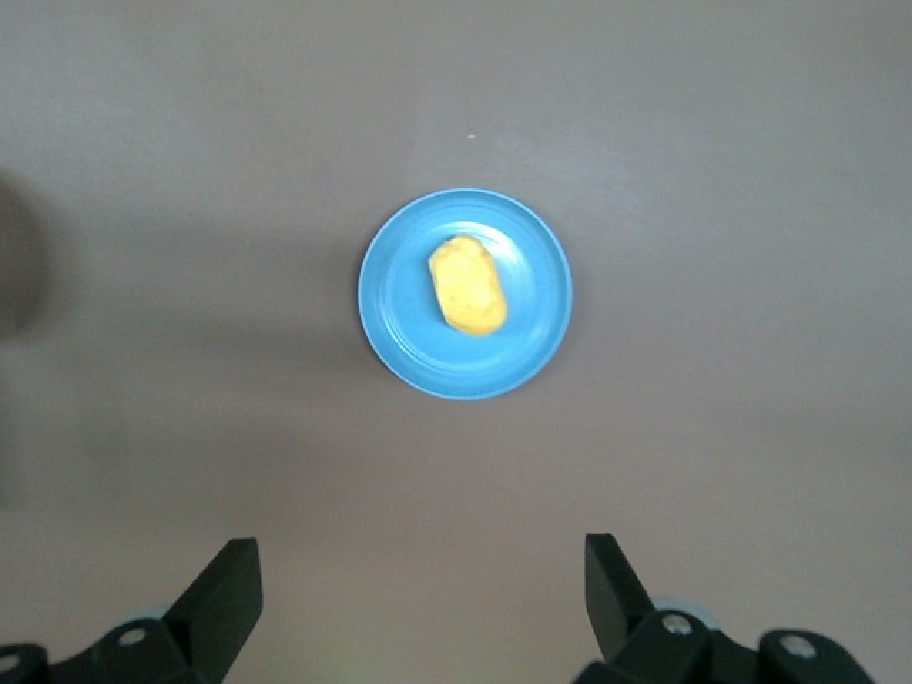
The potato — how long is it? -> Probably 90mm.
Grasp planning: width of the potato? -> 57mm
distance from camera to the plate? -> The camera is 528mm from the plate.
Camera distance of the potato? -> The depth is 480mm.
